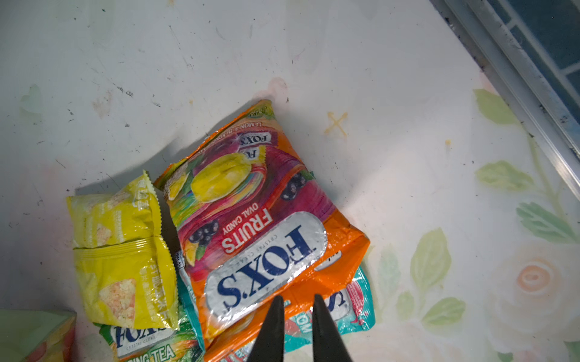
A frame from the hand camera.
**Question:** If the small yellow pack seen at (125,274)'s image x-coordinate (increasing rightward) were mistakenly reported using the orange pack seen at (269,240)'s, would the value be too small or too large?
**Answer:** Too large

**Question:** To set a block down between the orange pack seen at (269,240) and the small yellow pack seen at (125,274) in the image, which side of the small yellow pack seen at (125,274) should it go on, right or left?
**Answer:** Right

